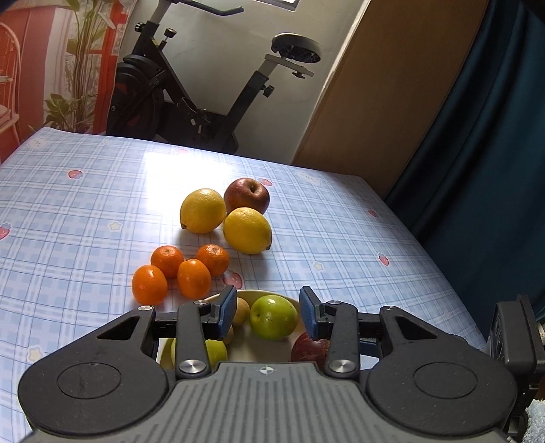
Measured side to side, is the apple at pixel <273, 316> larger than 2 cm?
Yes
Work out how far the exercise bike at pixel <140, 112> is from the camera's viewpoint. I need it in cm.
99.9 cm
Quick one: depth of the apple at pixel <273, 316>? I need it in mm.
229 mm
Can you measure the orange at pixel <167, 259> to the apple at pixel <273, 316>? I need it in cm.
12.3 cm
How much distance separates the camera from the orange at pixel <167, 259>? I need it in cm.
25.3 cm
